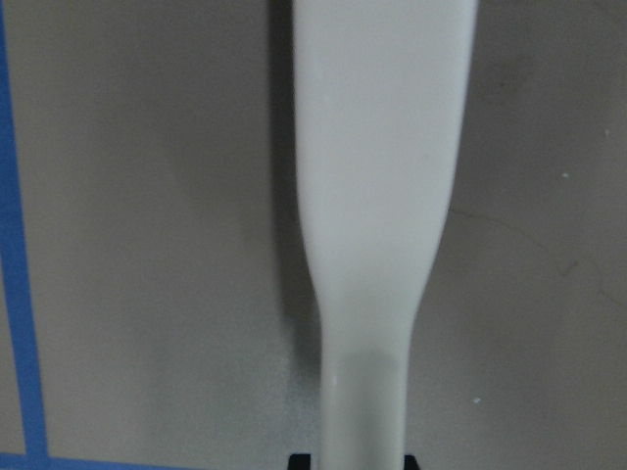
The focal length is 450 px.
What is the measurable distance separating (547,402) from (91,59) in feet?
0.735

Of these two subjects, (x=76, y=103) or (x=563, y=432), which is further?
(x=563, y=432)

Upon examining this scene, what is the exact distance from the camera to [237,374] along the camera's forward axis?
190mm

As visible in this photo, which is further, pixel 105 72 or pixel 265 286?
pixel 265 286

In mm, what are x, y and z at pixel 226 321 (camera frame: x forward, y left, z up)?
(181, 35, -35)

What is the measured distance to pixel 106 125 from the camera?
0.499ft

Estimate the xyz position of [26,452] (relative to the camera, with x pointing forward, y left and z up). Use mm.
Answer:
(204, 130, -99)

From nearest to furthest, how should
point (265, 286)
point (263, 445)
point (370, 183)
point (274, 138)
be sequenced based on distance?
point (370, 183) → point (274, 138) → point (265, 286) → point (263, 445)

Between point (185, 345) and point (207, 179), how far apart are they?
0.232ft

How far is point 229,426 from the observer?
0.200 metres

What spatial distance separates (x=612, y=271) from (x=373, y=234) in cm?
10.8

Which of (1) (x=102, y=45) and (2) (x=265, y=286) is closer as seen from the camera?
(1) (x=102, y=45)

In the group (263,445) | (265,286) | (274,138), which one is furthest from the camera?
(263,445)

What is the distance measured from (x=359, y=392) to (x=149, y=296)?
9.0 centimetres

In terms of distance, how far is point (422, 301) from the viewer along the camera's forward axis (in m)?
0.180

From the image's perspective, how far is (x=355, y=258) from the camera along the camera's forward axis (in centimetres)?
13.6

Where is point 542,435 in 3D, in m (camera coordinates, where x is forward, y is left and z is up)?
(0.206, -0.104, -0.092)

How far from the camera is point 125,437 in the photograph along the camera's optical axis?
201mm

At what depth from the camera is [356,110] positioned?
130 mm

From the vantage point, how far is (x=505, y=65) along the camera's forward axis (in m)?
0.147

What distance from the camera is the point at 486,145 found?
0.515ft

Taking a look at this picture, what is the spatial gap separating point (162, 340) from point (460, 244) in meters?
0.124

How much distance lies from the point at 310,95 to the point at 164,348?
11.8cm
